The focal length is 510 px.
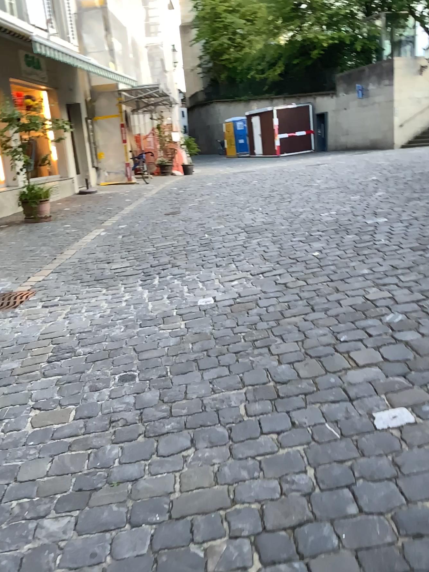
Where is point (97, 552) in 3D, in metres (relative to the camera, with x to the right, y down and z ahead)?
(-0.38, 0.86, 1.68)

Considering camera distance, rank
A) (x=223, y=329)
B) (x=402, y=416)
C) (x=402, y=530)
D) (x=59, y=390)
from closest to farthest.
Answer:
(x=402, y=530) → (x=402, y=416) → (x=59, y=390) → (x=223, y=329)

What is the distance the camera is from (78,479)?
2049mm

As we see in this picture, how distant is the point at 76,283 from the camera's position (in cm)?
484

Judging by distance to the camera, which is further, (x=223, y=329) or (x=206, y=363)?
(x=223, y=329)

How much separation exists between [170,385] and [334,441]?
0.95m

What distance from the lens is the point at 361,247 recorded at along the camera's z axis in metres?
4.50

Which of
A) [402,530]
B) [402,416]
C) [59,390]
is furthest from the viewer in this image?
[59,390]

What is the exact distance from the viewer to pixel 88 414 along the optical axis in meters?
2.51

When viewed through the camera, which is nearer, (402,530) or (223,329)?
(402,530)

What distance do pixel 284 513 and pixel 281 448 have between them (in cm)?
35

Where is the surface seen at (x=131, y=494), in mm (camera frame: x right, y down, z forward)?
(-307, 772, 1925)

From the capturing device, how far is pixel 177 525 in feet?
5.69

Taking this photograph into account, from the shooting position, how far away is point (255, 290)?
3865 mm

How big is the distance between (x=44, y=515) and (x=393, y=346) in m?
1.81

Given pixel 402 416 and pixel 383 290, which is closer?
pixel 402 416

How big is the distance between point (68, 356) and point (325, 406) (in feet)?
5.53

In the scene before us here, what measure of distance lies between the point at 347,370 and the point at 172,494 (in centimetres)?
108

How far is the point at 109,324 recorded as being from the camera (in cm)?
363

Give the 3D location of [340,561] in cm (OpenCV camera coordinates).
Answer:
(37, 81, 151)

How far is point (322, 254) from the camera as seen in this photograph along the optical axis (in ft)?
14.7

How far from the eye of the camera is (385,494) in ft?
5.64

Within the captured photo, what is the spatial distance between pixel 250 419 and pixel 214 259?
281 centimetres
